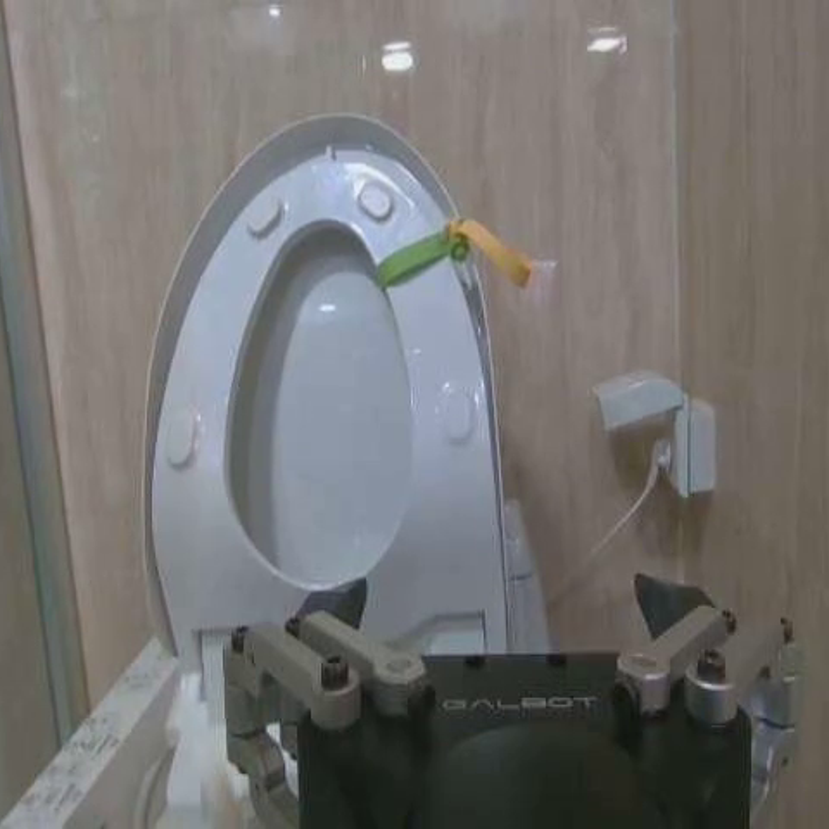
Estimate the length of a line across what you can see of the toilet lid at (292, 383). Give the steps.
Actual size ≈ 37.0 cm
Edge pixels: (149, 386), (489, 379)
Apparent size = √((489 - 149)² + (386 - 379)²) = 340 px
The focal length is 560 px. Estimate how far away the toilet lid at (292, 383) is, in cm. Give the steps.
Depth = focal length · actual size / apparent size = 560 · 37.0 / 340 = 60.9 cm
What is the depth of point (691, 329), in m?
0.841
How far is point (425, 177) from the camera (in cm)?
62.7
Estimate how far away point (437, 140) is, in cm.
89.0
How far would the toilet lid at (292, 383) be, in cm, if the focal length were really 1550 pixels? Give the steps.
Depth = focal length · actual size / apparent size = 1550 · 37.0 / 340 = 168.7 cm
